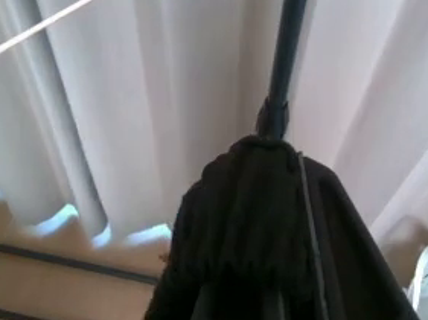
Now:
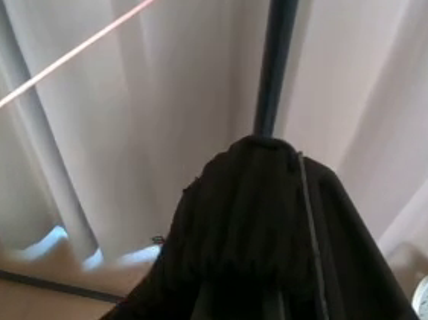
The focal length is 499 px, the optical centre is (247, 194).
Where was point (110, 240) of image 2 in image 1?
[121, 217]
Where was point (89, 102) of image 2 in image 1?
[105, 73]
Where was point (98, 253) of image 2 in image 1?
[108, 230]
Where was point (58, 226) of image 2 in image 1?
[69, 203]
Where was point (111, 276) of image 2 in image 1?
[122, 252]
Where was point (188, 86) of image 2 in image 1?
[201, 55]
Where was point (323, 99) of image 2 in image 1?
[332, 67]
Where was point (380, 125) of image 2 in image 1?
[385, 94]
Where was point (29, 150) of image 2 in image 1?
[43, 125]
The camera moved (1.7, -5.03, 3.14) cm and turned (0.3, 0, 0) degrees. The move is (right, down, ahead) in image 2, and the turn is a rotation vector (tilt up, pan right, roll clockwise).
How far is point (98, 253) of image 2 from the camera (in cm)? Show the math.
Same point in image 1: (108, 230)
Lens distortion: small
Corrected for the turn = (108, 230) rotated by (-0.3, 0, 0) degrees = (108, 233)
Shift in y = 233 - 253 = -20 px
Pixels from centre = 233 - 194 = 39 px
Depth = (focal length × move down - pixels from centre × move ahead) / shift = (499 × (-5.03) - 39 × 3.14) / (-20) = (-2509.97 - 122.46) / (-20) = -2632.43 / (-20) = 131.6 cm
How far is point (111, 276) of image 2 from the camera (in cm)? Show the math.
Same point in image 1: (122, 252)
Lens distortion: small
Corrected for the turn = (122, 252) rotated by (-0.3, 0, 0) degrees = (122, 255)
Shift in y = 255 - 276 = -21 px
Pixels from centre = 255 - 194 = 61 px
Depth = (focal length × move down - pixels from centre × move ahead) / shift = (499 × (-5.03) - 61 × 3.14) / (-21) = (-2509.97 - 191.54) / (-21) = -2701.51 / (-21) = 128.6 cm
